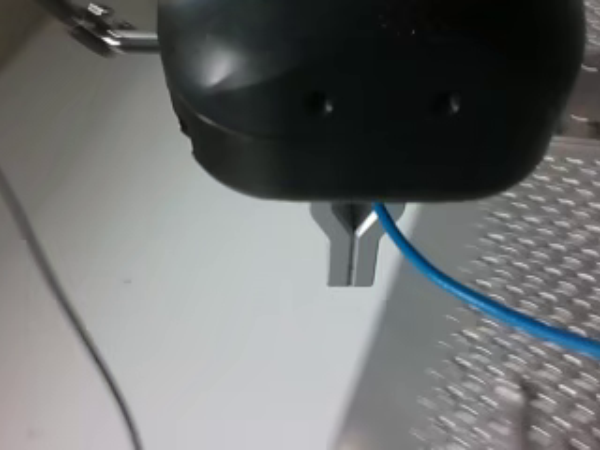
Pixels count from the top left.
Q1. Please report the distance between the lens and the spot at (522, 203).
a: 217 mm
b: 808 mm
c: 1561 mm
d: 419 mm
A1. d

Q2. distance camera the spot at (240, 402)
a: 217 mm
b: 392 mm
A2. b

Q3. From the camera, how far is the spot at (374, 420)?
a: 351 mm
b: 690 mm
c: 179 mm
d: 91 mm
A3. a

Q4. How far is the spot at (546, 216) from where the picture was taken?
a: 862 mm
b: 406 mm
A4. b

Q5. which one is more distant the spot at (597, 25) or the spot at (488, 428)
a: the spot at (597, 25)
b: the spot at (488, 428)
A5. a

Q6. Compute the depth of the spot at (486, 396) in camera coordinates.
a: 660 mm
b: 175 mm
c: 1280 mm
d: 340 mm
A6. d

